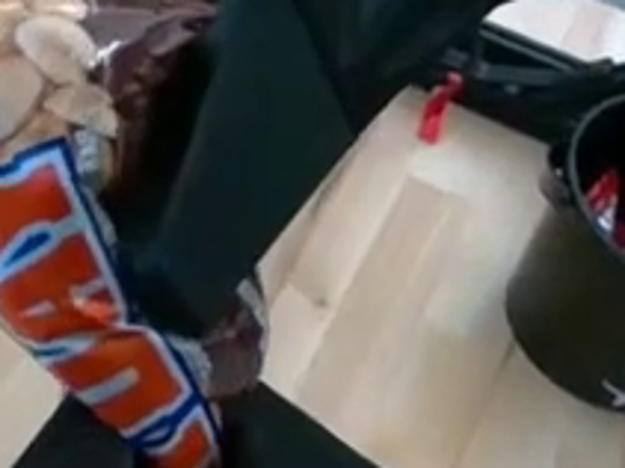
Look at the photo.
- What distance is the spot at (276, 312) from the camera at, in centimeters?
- 54.6 centimeters
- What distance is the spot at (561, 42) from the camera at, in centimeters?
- 76.5 centimeters
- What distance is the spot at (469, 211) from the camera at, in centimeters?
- 63.4 centimeters
